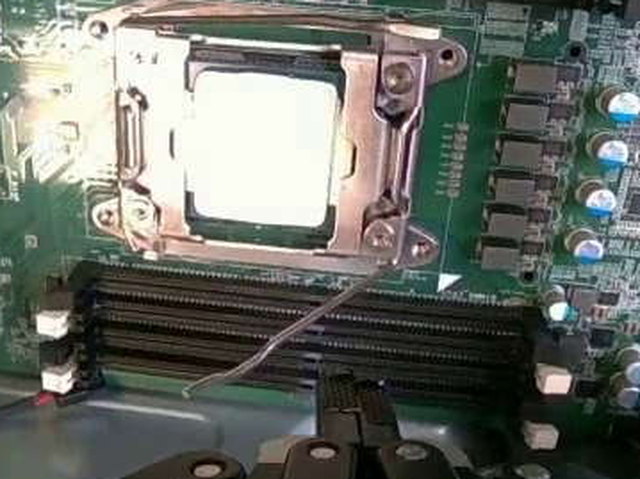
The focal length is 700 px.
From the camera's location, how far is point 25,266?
219 millimetres

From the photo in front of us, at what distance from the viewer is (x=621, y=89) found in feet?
0.58

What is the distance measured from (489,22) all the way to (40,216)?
0.465ft

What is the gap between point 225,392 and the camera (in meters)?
0.23

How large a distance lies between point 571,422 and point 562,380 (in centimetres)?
3.7

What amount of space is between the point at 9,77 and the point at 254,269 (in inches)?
3.53

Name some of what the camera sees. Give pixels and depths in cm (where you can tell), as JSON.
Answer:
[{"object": "thin wire lever", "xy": [271, 349]}, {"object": "cpu", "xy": [266, 146], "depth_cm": 18.8}]

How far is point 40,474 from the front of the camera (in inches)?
7.98

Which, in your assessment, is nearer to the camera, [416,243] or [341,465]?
[341,465]

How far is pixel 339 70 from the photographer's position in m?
0.18

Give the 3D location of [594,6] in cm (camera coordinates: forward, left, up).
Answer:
(16.0, -6.4, 5.4)

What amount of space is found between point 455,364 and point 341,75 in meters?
0.10

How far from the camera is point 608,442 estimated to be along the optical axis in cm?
23.2

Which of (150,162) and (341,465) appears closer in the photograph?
(341,465)

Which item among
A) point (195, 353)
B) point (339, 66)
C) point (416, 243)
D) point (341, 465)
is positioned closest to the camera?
point (341, 465)

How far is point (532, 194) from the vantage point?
0.19 metres

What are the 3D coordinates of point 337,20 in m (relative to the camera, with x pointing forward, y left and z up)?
(0.177, -0.005, 0.057)

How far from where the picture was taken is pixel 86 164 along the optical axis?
0.20 m
